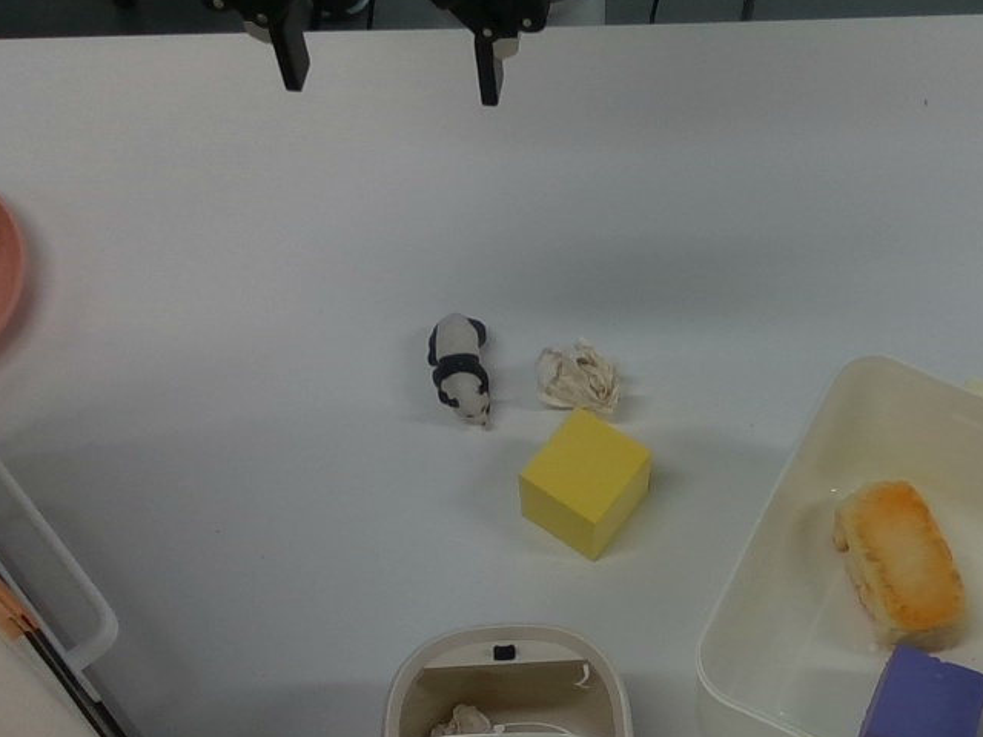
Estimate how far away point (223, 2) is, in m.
0.60
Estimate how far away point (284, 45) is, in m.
0.61
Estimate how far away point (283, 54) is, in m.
0.62
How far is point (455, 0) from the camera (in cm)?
57.5
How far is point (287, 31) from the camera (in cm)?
61.6
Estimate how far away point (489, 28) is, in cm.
59.1
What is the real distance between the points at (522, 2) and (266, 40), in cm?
12.5
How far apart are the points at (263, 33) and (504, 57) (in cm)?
10.9
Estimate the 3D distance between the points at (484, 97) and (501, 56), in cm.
2.3
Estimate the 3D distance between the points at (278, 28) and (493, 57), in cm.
9.6
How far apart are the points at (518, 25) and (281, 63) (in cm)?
11.6
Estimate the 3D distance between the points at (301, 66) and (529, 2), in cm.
12.6
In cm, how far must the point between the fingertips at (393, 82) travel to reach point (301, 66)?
4.3
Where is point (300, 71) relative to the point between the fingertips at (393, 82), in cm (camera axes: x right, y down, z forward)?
-4.4, -0.5, -0.1
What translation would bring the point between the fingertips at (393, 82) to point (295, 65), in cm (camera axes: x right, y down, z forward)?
-4.4, -0.5, -0.8
